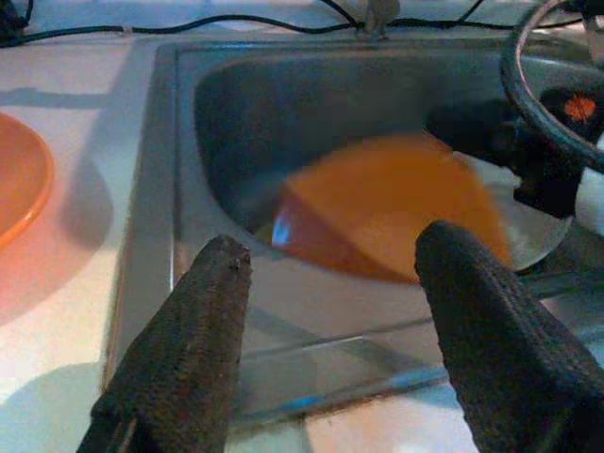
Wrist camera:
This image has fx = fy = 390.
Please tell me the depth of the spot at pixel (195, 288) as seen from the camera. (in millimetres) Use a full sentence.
In camera coordinates, the spot at pixel (195, 288) has a depth of 76 mm.
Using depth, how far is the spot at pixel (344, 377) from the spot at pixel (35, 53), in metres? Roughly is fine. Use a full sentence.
The spot at pixel (35, 53) lies at a distance from the spot at pixel (344, 377) of about 0.44 m.
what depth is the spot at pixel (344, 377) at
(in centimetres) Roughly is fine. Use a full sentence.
Looking through the camera, the spot at pixel (344, 377) is about 12 cm away.
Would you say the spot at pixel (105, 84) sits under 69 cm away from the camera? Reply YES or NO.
YES
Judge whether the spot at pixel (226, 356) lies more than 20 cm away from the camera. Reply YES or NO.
NO
